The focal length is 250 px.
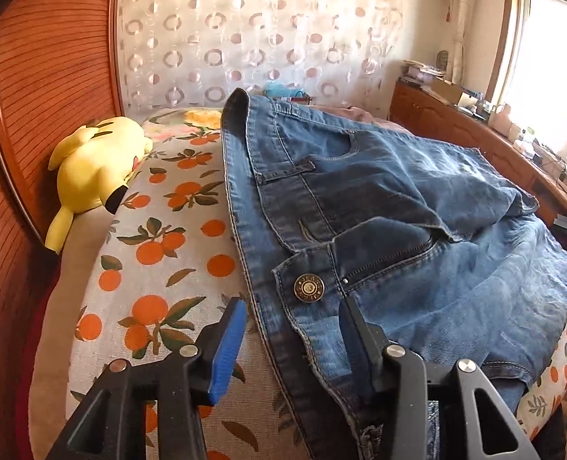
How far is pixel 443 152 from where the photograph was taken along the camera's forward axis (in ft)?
1.200

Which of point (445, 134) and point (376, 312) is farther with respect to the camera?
point (445, 134)

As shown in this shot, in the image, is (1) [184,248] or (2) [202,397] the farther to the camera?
(1) [184,248]

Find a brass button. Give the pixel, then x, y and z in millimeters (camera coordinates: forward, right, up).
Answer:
(309, 288), at (149, 16, -36)

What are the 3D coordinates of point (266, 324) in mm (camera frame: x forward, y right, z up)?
(139, -10, -56)

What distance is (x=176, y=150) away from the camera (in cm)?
29.1

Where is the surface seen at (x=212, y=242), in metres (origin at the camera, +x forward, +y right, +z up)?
(0.185, -0.054, -0.009)

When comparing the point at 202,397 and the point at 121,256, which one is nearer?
the point at 202,397

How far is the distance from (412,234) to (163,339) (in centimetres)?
17.8

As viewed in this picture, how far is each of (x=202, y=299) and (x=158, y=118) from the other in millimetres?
1129

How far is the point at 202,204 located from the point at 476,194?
291 millimetres

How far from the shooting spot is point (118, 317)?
13.0 cm

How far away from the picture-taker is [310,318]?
139 millimetres

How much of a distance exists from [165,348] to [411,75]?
2320 millimetres

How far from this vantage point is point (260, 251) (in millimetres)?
174

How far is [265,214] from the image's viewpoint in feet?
0.646

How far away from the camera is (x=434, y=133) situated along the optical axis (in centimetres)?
146.0

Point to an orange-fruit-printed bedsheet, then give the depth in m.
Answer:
(158,256), 0.171 m

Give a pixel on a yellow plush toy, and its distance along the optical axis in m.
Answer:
(98, 163), 0.425 m

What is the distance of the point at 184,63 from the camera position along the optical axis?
4.666ft
